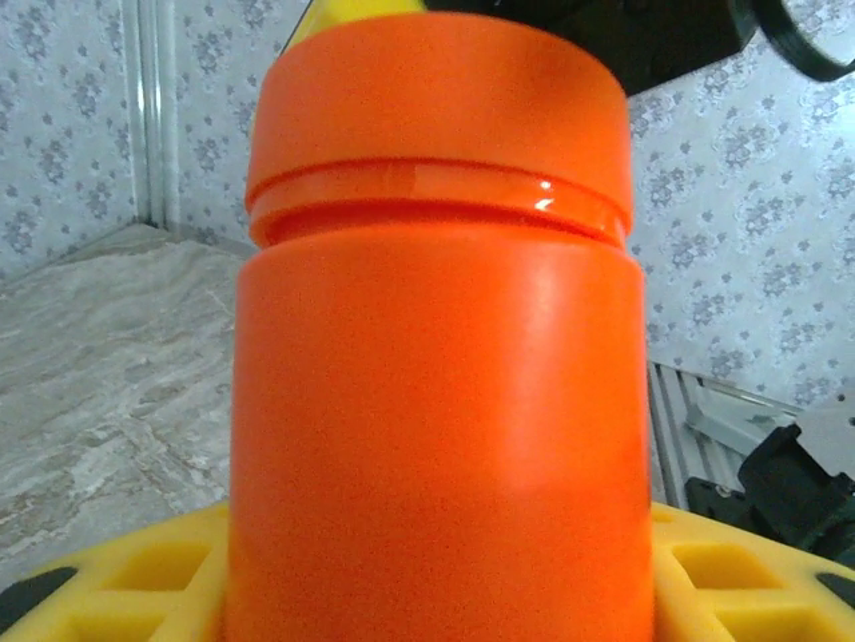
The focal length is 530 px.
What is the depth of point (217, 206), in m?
0.751
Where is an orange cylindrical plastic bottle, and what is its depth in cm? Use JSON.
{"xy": [440, 401], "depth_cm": 4.8}
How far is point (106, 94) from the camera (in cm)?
62.8
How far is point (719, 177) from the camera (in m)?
0.586
